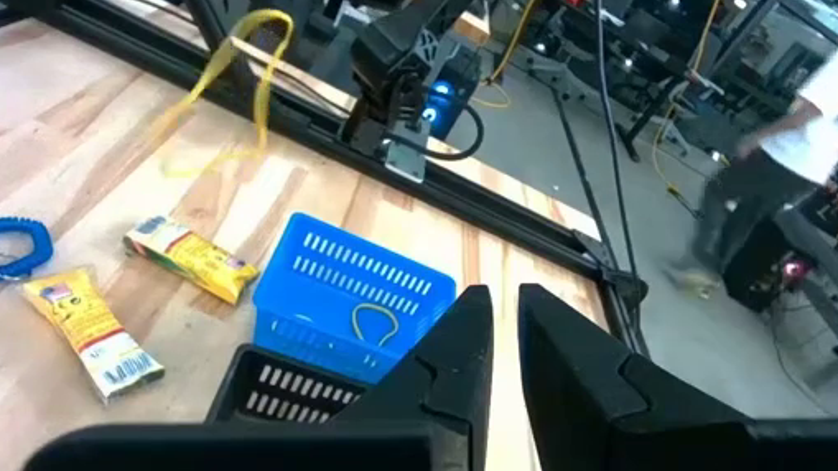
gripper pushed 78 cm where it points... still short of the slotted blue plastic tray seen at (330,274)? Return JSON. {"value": false}
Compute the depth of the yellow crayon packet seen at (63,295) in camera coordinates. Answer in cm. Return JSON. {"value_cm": 32.7}
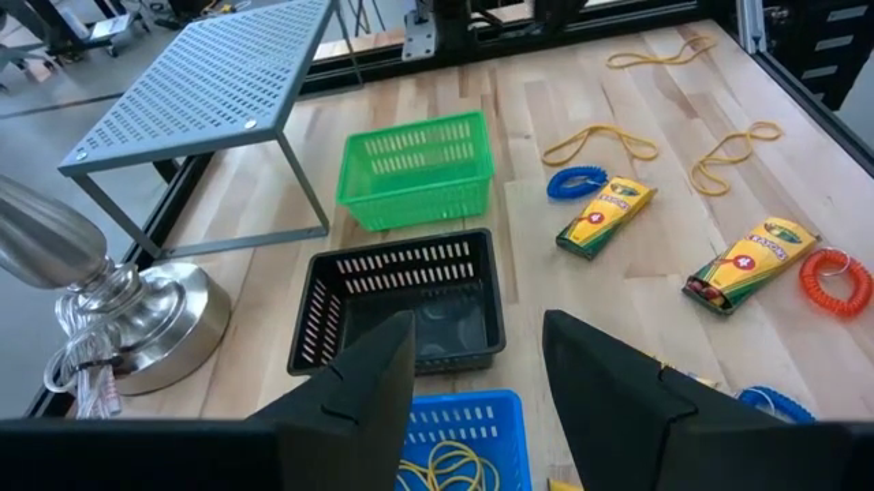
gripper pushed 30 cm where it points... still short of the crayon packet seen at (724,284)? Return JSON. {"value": false}
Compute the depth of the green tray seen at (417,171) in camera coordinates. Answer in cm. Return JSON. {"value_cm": 50.7}
